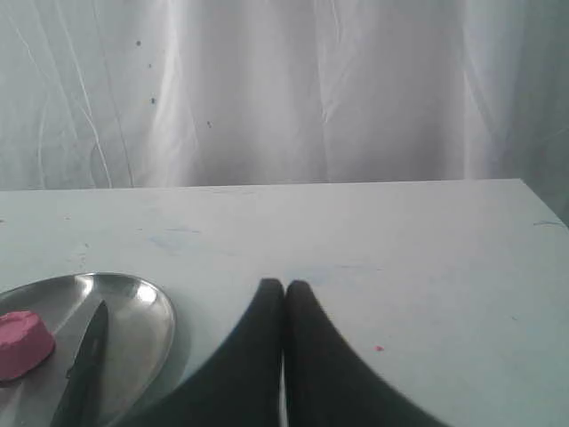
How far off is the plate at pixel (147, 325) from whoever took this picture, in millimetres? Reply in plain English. The distance between the lens and the plate at pixel (147, 325) is 425 mm.
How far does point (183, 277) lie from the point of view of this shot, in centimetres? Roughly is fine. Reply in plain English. Point (183, 277) is at a depth of 50 cm.
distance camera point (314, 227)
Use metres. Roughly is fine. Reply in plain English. The distance between the lens and point (314, 227) is 0.57 m.
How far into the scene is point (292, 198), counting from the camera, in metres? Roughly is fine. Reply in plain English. From the viewpoint of this photo, point (292, 198) is 0.65 m away.
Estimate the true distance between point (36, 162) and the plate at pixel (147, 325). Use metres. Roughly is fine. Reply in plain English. distance from point (36, 162) to the plate at pixel (147, 325) is roughly 0.57 m
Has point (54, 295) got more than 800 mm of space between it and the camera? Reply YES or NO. NO.
